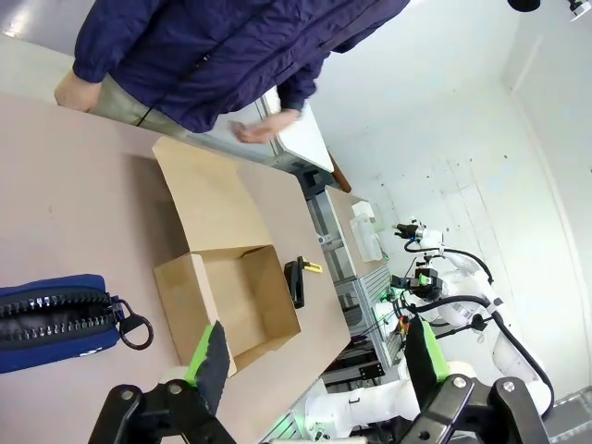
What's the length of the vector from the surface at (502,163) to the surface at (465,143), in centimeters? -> About 43.0 cm apart.
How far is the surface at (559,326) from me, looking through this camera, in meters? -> Roughly 2.587 m from the viewpoint.
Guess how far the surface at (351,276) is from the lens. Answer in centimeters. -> It's 191.2 cm away.
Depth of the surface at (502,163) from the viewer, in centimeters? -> I'd say 284.9 cm.
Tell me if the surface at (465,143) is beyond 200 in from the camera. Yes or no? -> no
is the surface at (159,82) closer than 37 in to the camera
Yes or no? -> yes
